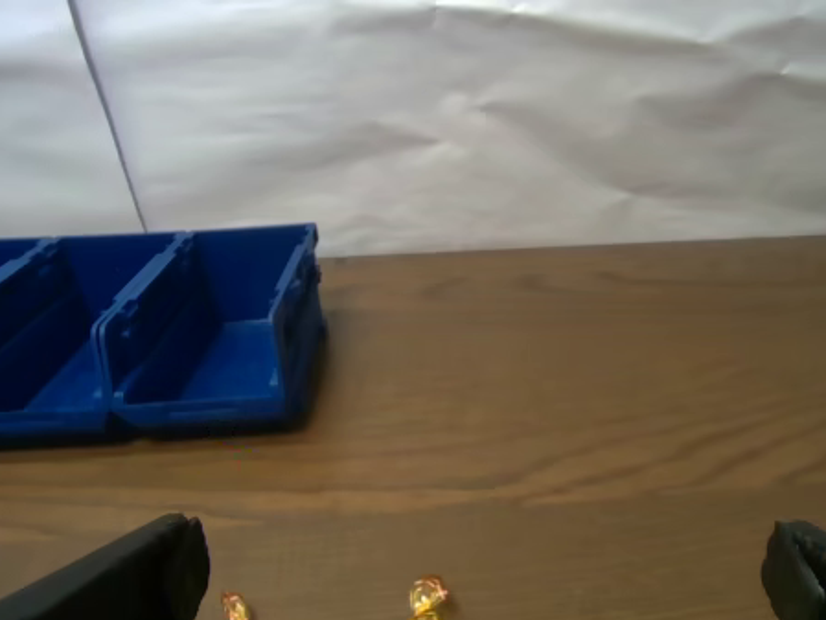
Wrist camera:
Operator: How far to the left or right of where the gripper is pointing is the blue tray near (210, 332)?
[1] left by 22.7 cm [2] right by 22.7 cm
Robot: 1
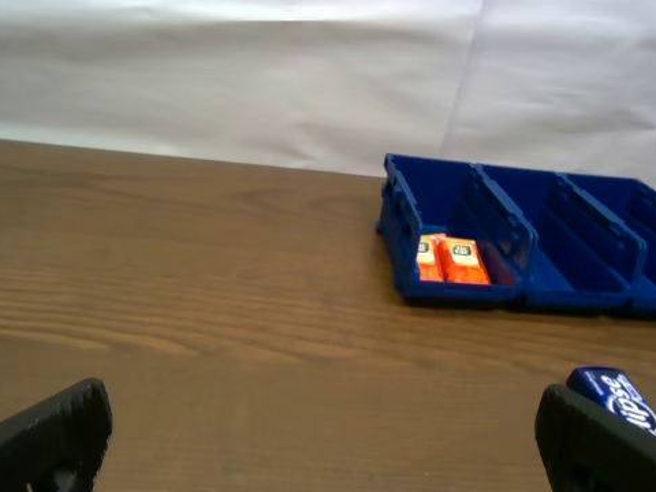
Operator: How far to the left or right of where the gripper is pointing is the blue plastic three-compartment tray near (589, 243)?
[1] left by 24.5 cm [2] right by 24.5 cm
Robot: 2
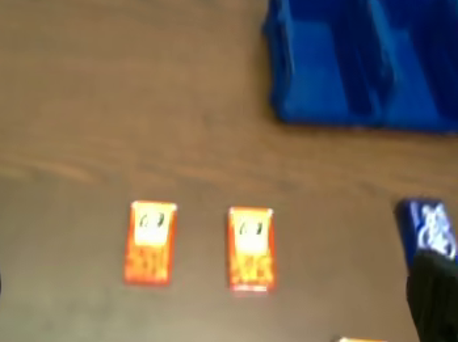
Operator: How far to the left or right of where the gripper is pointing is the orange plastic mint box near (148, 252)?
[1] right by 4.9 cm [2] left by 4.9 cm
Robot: 2
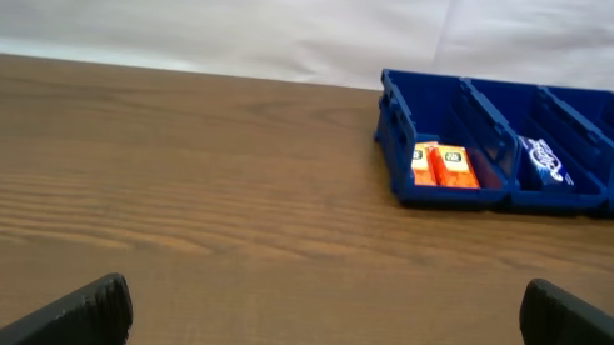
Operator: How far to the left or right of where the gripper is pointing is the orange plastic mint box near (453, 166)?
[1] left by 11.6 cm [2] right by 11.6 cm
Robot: 2
